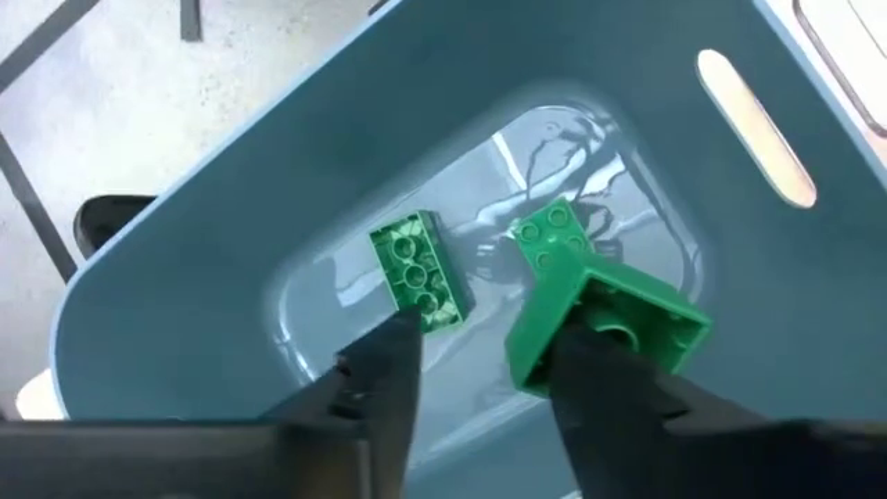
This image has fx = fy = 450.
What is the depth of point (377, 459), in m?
0.064
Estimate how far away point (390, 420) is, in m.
0.071
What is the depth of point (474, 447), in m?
0.255
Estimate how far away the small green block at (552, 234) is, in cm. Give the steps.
Physical size ≈ 3.2 cm
Endpoints: (521, 251), (578, 222)
Size in the image = √((578 − 521)² + (251 − 222)²) = 64 px
Depth = focal length × physical size ÷ size in the image = 450 × 3.2 ÷ 64 = 22.5 cm
